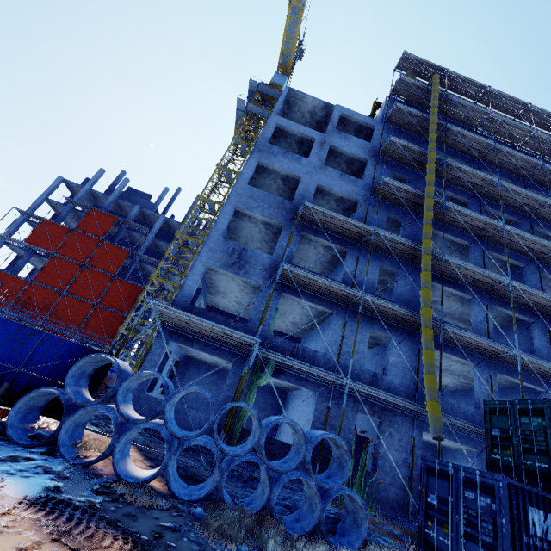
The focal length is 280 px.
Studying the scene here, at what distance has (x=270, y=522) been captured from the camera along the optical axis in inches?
242

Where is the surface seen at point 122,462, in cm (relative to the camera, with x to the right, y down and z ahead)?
(-358, 438, 645)

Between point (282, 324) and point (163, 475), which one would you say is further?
point (282, 324)

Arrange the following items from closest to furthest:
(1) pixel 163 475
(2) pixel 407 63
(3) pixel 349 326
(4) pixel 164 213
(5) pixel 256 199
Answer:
(1) pixel 163 475
(3) pixel 349 326
(5) pixel 256 199
(2) pixel 407 63
(4) pixel 164 213

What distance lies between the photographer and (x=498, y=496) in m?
6.82

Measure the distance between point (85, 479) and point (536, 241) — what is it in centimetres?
2396

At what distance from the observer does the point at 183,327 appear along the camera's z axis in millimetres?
11625

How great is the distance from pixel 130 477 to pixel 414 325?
1302 centimetres

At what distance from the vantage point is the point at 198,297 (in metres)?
16.7

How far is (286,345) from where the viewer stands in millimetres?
12844

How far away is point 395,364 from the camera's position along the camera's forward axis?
13516 mm

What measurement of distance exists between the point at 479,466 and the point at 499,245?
1352 centimetres

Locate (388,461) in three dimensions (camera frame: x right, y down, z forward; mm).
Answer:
(4790, 7850, 11656)

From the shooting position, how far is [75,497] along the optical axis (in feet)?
16.0

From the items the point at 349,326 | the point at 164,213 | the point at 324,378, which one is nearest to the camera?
the point at 324,378

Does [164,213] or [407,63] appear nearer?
[407,63]

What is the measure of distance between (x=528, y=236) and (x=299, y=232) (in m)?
14.1

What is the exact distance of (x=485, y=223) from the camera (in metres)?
17.1

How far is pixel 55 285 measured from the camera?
3278 cm

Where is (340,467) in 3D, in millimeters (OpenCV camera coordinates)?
(1767, 5207, 7488)

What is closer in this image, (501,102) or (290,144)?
(290,144)

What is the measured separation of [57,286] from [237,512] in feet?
122

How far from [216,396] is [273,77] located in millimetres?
43160
